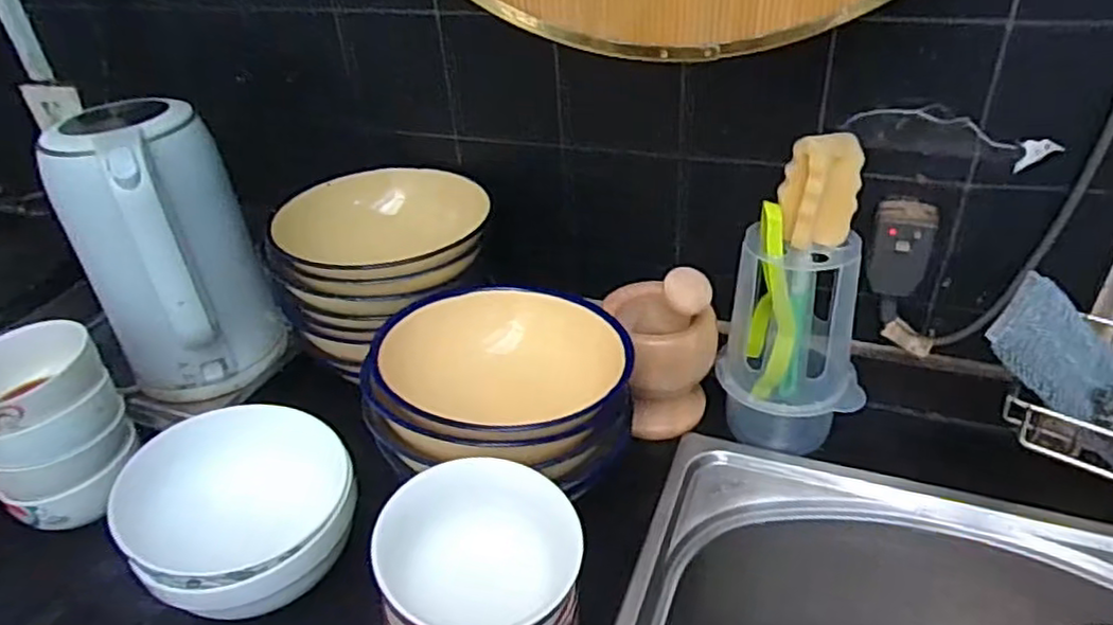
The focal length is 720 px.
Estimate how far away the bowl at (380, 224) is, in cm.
63.0
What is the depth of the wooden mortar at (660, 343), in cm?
62.0
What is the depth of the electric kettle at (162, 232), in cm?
67.4
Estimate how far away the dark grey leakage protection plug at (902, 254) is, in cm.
55.1
